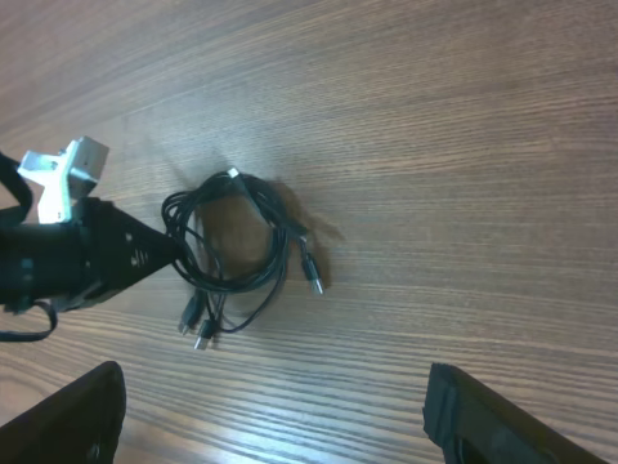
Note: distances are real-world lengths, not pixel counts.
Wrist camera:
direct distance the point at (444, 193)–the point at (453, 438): 9.4in
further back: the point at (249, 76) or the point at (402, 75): the point at (249, 76)
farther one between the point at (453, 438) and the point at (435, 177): the point at (435, 177)
